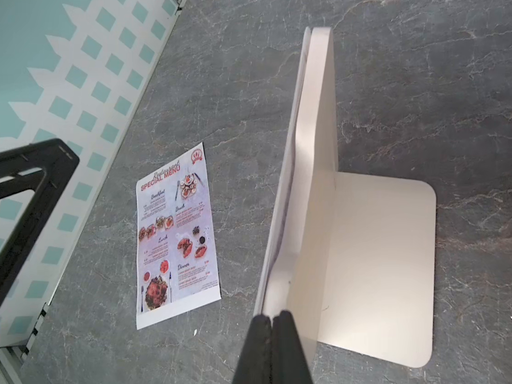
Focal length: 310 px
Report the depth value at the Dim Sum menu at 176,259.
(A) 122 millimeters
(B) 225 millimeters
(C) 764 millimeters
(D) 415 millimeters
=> (D) 415 millimeters
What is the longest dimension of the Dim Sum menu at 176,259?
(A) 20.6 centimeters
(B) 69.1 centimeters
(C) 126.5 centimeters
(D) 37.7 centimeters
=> (A) 20.6 centimeters
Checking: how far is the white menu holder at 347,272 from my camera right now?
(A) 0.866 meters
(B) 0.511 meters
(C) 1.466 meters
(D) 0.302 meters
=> (D) 0.302 meters
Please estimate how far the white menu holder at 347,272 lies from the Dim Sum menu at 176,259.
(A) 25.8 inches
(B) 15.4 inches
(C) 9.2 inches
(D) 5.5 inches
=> (C) 9.2 inches
